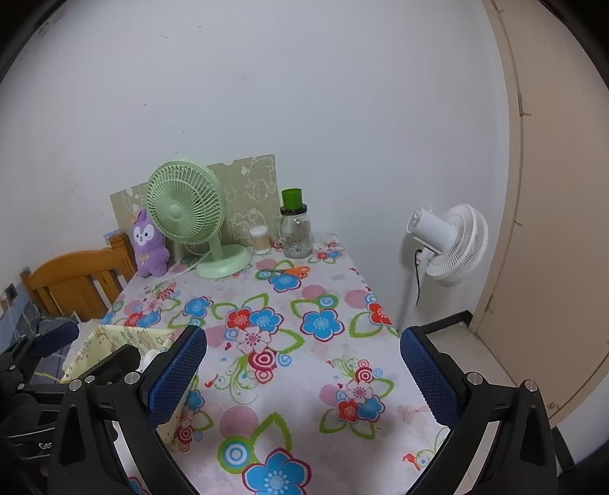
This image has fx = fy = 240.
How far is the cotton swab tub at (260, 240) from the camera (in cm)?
69.6
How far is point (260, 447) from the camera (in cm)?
22.7
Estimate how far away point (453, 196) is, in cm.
77.6
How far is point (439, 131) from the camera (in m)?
0.644
